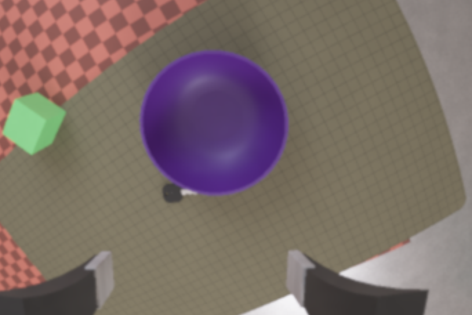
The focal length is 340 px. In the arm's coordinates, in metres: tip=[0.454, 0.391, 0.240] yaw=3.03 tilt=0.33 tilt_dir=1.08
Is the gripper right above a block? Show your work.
Block: pixel (33, 122)
Going straight down, the gripper lands at: (226, 142)
Error right in the picture ≈ -0.204 m
Error up in the picture ≈ 0.032 m
Picture right, in the arm's axes = (cos(yaw), sin(yaw)) = (cos(3.03), sin(3.03)) = (-0.994, 0.111)
Picture up, in the arm's axes = (-sin(yaw), cos(yaw)) = (-0.111, -0.994)
Move = error right × picture right + error up × picture up = -0.204 × (-0.994, 0.111) + 0.032 × (-0.111, -0.994) = (0.199, -0.054) m
New position = tip + move = (0.454, 0.391) + (0.199, -0.054) = (0.653, 0.337) m
Distance to move = √(0.199² + (-0.054)²) = 0.206 m
Lined up (within 0.02 m)? 0.206 ≥ 0.02, so no
